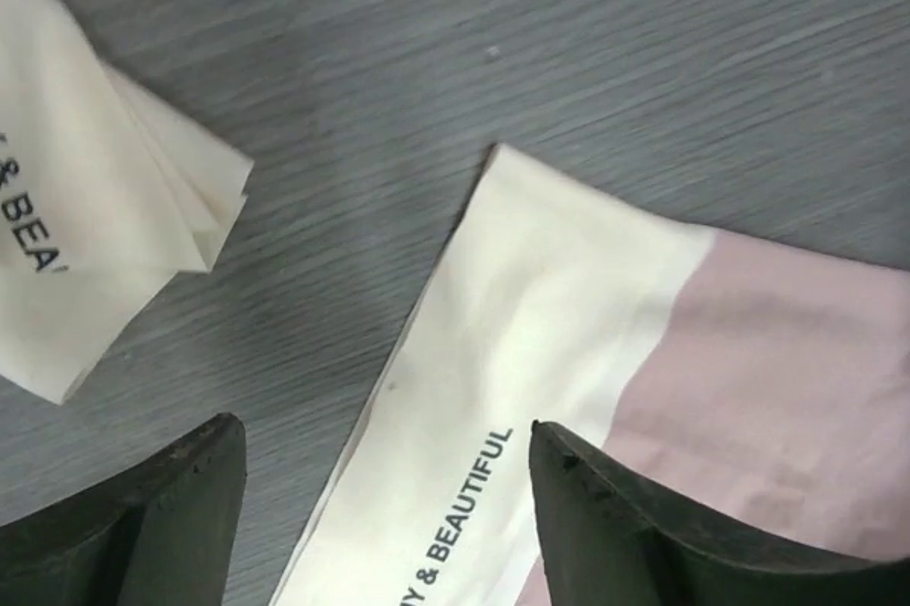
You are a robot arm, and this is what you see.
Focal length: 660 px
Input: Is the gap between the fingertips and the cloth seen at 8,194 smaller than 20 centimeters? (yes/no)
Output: yes
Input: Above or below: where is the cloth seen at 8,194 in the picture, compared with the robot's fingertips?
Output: above
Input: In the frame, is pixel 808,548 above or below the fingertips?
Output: below
